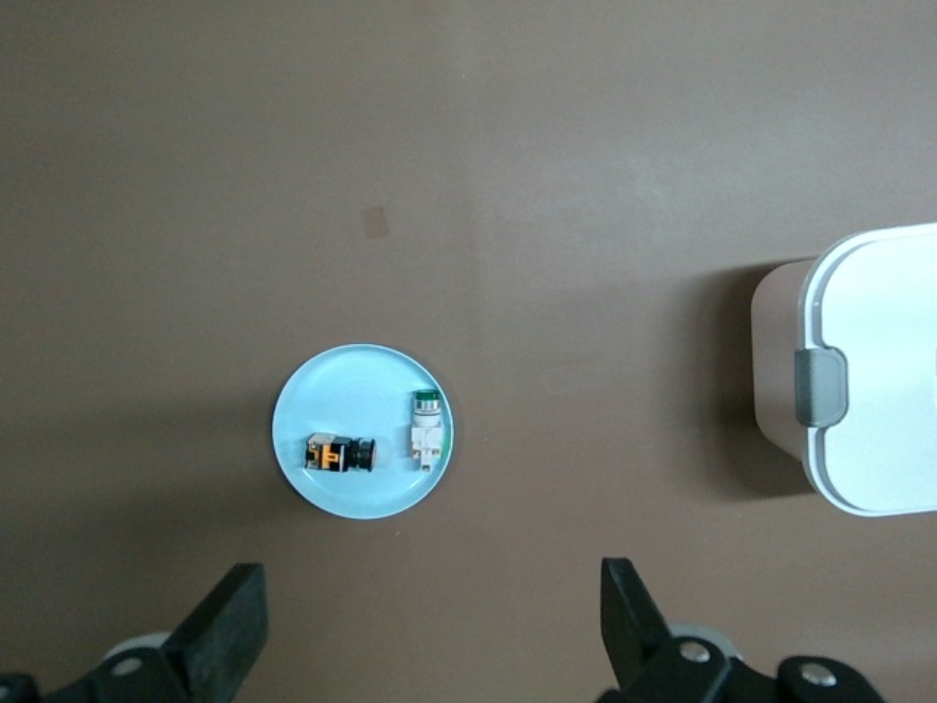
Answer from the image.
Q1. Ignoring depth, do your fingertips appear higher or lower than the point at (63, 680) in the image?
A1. Higher.

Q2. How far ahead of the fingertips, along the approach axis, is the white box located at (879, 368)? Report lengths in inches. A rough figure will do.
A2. ~12 in.

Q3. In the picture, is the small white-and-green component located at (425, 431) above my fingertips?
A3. Yes.

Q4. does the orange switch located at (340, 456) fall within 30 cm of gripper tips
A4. No.

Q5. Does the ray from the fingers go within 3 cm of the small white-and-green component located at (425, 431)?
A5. No.

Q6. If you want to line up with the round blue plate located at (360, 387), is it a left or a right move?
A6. Left.

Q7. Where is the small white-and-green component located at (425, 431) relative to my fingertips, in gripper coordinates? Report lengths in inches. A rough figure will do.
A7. 2 in to the left; 2 in down; 16 in forward.

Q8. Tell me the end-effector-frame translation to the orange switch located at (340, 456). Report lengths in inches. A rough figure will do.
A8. 5 in to the left; 3 in down; 16 in forward.

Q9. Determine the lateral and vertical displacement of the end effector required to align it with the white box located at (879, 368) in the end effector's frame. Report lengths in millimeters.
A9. 338 mm to the right; 28 mm up.

